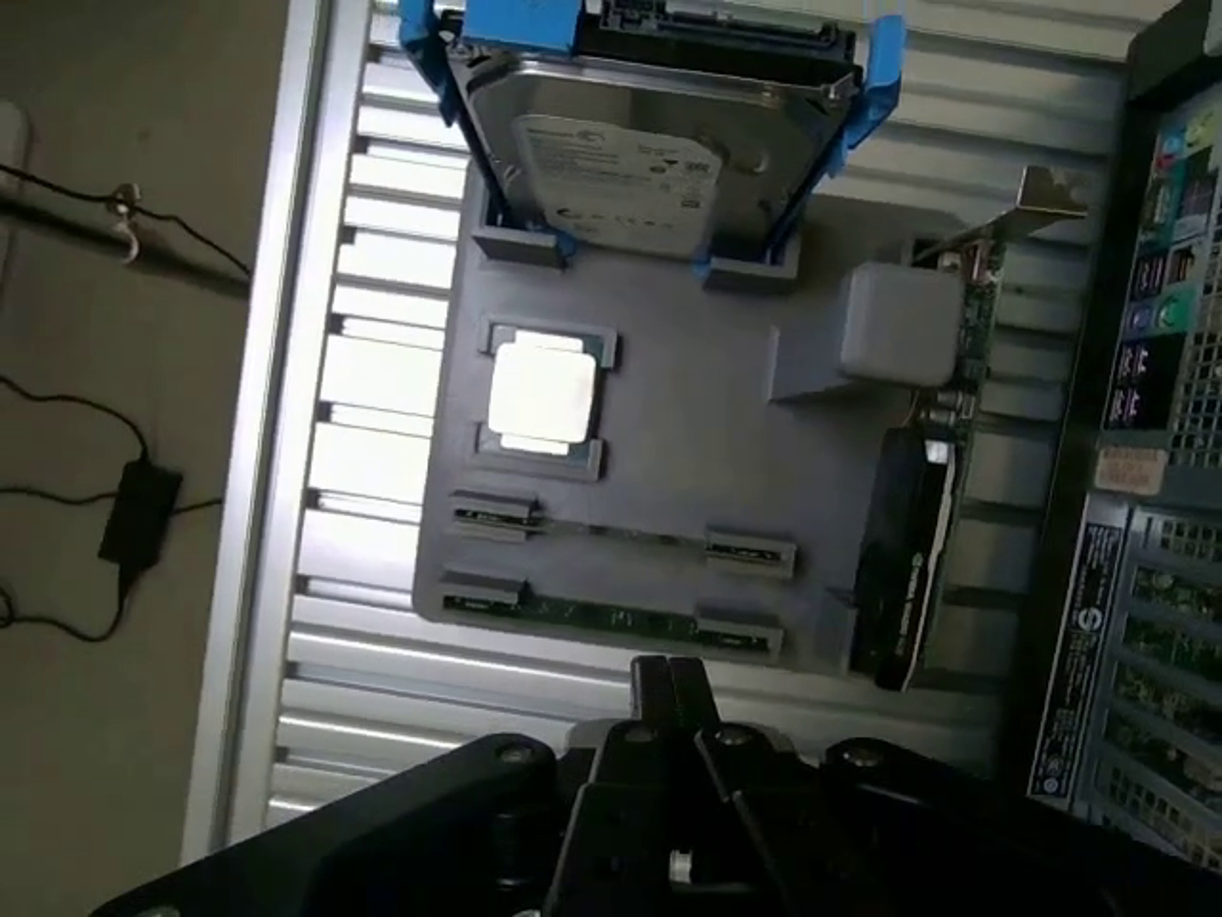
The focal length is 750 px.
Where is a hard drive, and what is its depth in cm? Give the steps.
Position in the image: (634, 125)
Edge pixels: (444, 113), (855, 143)
Size in the image = √((855 - 444)² + (143 - 113)²) = 412 px
Physical size ≈ 11.2 cm
Distance = focal length · physical size / size in the image = 750 · 11.2 / 412 = 20.4 cm
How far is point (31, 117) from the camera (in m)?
1.209
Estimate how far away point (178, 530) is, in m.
1.204
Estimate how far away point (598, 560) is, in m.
0.331
